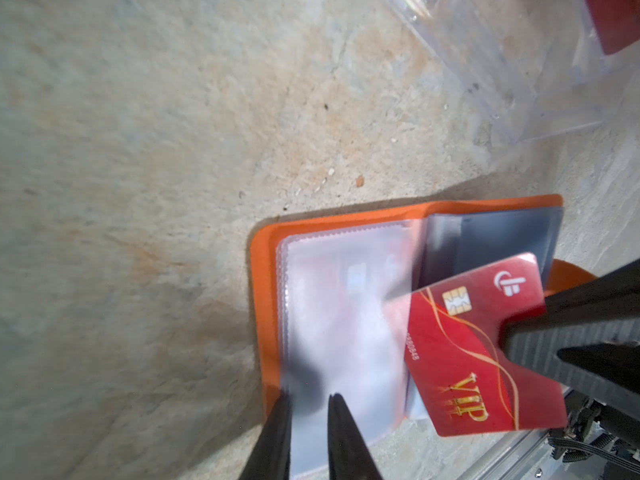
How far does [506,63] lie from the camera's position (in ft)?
0.398

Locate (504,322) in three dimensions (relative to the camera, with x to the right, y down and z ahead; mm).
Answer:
(77, 33, 114)

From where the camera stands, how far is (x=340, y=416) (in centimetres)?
7.8

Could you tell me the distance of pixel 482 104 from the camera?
0.391 ft

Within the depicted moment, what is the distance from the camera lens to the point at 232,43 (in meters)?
0.066

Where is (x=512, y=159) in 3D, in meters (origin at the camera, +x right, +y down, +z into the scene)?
(0.095, -0.037, 0.140)

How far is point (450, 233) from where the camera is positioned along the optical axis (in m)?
0.119

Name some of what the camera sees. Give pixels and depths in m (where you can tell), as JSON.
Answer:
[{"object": "open orange leather-like card holder", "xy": [261, 291], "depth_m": 0.082}, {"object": "clear plastic sleeve", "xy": [341, 316]}, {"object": "red gold-lettered VIP credit card", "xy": [475, 353], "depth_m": 0.119}]

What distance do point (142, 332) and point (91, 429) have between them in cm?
2.8

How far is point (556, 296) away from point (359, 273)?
87 mm

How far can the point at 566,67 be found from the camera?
146mm

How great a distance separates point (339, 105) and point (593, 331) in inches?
4.74

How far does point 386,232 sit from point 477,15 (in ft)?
0.271

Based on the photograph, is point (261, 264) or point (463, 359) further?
point (463, 359)

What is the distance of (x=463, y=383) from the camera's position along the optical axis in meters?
0.125

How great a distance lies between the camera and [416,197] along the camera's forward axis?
11.0 centimetres

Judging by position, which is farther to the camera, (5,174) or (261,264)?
(261,264)

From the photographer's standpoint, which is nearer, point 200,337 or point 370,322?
point 200,337
